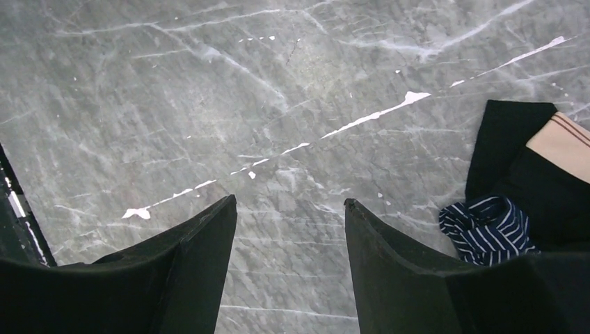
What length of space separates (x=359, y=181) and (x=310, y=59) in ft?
0.393

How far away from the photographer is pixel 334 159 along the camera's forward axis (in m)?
0.280

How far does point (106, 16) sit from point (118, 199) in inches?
7.24

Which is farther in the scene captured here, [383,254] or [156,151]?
[156,151]

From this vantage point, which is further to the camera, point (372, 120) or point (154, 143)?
point (154, 143)

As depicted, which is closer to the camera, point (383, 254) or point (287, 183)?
point (383, 254)

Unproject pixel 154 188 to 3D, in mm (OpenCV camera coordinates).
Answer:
(-151, 23, 309)

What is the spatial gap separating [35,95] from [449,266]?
412 millimetres

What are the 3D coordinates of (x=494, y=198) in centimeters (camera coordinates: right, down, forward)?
(15.4, 2.6, 23.8)

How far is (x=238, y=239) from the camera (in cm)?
30.3

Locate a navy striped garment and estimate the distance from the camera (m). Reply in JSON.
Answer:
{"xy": [487, 232], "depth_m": 0.229}

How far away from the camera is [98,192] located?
31.9 centimetres

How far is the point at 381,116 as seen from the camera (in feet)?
0.883

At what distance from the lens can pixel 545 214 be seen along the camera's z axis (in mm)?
232

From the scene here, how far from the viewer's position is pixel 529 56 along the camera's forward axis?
24.7 cm

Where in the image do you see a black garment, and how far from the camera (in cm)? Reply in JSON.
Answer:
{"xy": [507, 140], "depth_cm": 25.0}

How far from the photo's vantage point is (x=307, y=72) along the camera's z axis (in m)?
0.273

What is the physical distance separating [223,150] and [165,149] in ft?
0.203

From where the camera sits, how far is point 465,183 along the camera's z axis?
26.6 centimetres
